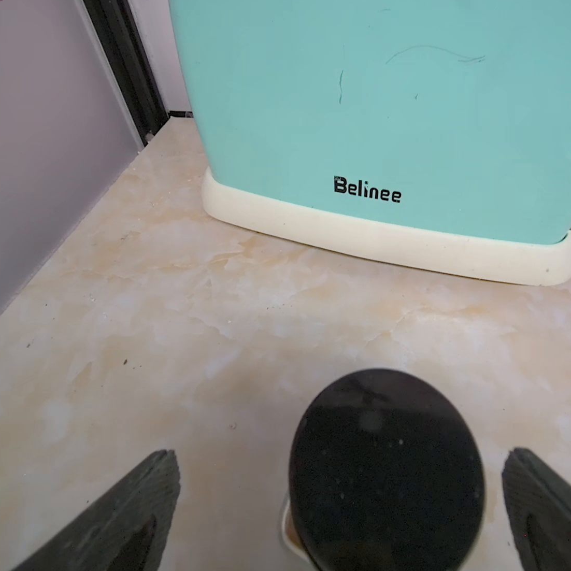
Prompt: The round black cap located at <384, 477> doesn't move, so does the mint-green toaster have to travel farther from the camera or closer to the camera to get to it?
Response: Closer

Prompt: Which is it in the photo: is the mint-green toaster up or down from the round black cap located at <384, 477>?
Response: Up

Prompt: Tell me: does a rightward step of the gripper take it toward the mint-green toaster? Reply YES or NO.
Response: YES

